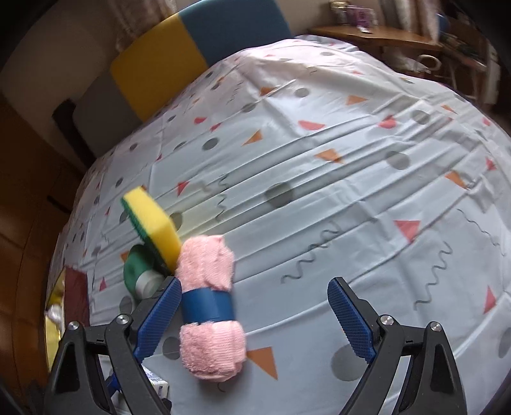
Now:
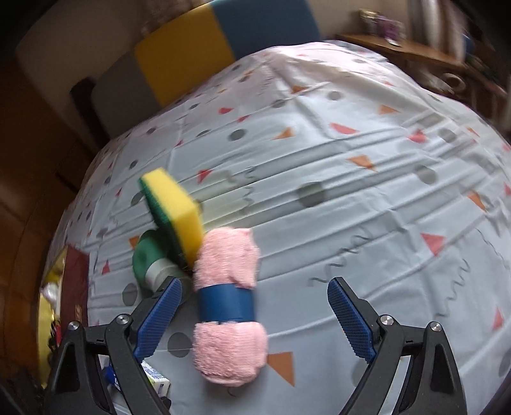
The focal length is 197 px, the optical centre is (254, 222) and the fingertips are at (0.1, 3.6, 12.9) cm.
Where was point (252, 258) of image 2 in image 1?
[225, 262]
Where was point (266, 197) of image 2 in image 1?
[238, 202]
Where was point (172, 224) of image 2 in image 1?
[151, 239]
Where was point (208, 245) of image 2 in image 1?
[184, 253]
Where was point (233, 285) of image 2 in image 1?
[209, 288]
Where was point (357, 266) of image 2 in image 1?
[327, 260]
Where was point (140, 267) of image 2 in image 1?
[130, 280]
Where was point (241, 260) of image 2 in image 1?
[214, 264]
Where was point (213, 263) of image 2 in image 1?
[190, 270]
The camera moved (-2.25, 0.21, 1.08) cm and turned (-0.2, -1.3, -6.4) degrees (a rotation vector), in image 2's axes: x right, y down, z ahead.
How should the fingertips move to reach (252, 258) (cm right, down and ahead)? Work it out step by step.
Match in image 1: (225, 262)
Lens distortion: small
Corrected for the turn = (225, 262) rotated by (0.2, 1.3, 6.4) degrees = (225, 258)
Disparity in x = 225 - 252 = -27 px
Pixels from centre = 225 - 254 = -29 px
Depth = (focal length · move right - pixels from centre · move ahead) / disparity = (197 · (-2.25) - (-29) · 1.08) / (-27) = (-443.25 - (-31.32)) / (-27) = -411.93 / (-27) = 15.3 cm
Right of the camera = (x - centre x) · depth / focal length = (252 - 254) · 15.3 / 197 = -0.2 cm
Down from the camera = (y - centre y) · depth / focal length = (258 - 222) · 15.3 / 197 = 2.8 cm
From the fingertips = (right, down, depth) - fingertips = (-0.2, 2.8, 15.3) - (0.1, 3.6, 12.9) = (-0.3, -0.8, 2.4) cm
Is that point where the fingertips would close? no
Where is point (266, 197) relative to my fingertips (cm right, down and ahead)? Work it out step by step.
Match in image 1: (238, 202)
Lens distortion: small
Corrected for the turn = (238, 202) rotated by (0.2, 1.3, 6.4) degrees = (245, 200)
Disparity in x = 245 - 266 = -21 px
Pixels from centre = 245 - 254 = -9 px
Depth = (focal length · move right - pixels from centre · move ahead) / disparity = (197 · (-2.25) - (-9) · 1.08) / (-21) = (-443.25 - (-9.72)) / (-21) = -433.53 / (-21) = 20.6 cm
Right of the camera = (x - centre x) · depth / focal length = (266 - 254) · 20.6 / 197 = 1.3 cm
Down from the camera = (y - centre y) · depth / focal length = (197 - 222) · 20.6 / 197 = -2.6 cm
From the fingertips = (right, down, depth) - fingertips = (1.3, -2.6, 20.6) - (0.1, 3.6, 12.9) = (1.2, -6.2, 7.7) cm
Is that point where the fingertips would close? no
